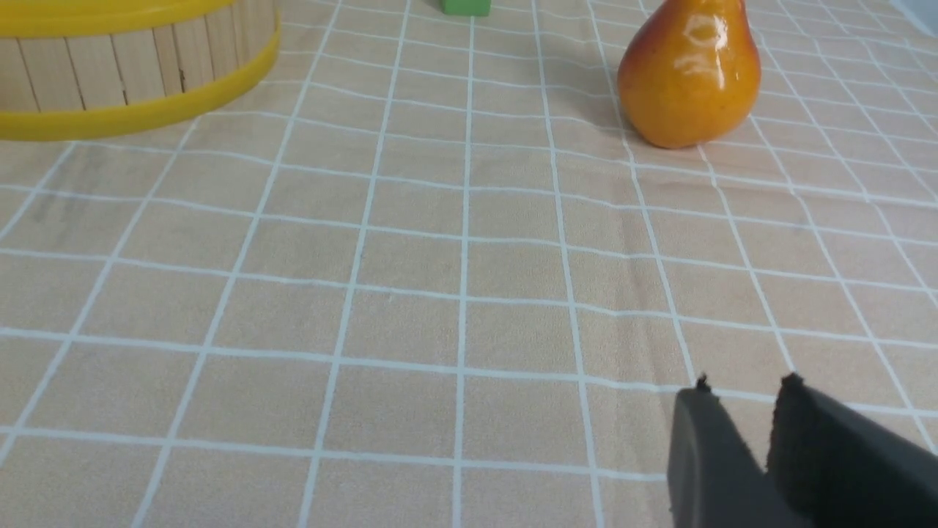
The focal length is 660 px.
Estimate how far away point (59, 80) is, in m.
0.310
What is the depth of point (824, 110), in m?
0.477
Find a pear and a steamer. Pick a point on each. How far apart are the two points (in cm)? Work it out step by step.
Pear: at (688, 73), depth ≈ 36.8 cm
Steamer: at (133, 81), depth ≈ 32.6 cm
Offset in the image plane ≈ 28.5 cm
Depth offset = 36.8 − 32.6 = 4.2 cm
Distance = √(offset in the image plane² + depth offset²) = √(28.5² + 4.2²) = 28.8 cm
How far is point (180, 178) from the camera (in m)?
0.320
